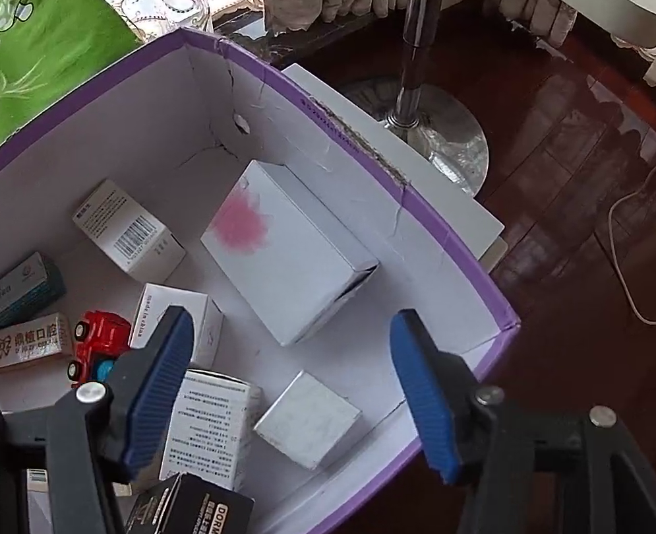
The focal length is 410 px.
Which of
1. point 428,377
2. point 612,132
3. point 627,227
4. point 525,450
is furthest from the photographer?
point 612,132

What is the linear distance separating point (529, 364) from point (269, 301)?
2.489ft

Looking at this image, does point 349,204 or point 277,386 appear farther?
point 277,386

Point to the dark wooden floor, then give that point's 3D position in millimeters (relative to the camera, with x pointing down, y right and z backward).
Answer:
(584, 114), at (-454, 851, -1064)

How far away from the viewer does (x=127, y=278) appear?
0.855 feet

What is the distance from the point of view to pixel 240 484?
19.2 centimetres

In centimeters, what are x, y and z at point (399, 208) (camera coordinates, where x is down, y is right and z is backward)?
(-2.4, 3.1, -17.2)

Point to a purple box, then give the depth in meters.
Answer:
[446, 246], 0.160 meters

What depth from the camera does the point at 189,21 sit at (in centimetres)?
67.3

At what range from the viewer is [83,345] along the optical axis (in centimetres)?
20.4

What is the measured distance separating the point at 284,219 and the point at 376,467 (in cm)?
13.1

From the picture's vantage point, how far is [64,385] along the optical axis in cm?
23.0

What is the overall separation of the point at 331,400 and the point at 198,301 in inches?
3.57

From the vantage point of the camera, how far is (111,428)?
6.9 centimetres

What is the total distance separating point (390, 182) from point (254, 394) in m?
0.13

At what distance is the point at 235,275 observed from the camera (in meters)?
0.23

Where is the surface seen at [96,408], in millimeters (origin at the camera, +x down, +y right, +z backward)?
(31, -46, -70)

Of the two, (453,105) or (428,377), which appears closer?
(428,377)

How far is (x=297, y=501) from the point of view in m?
0.20
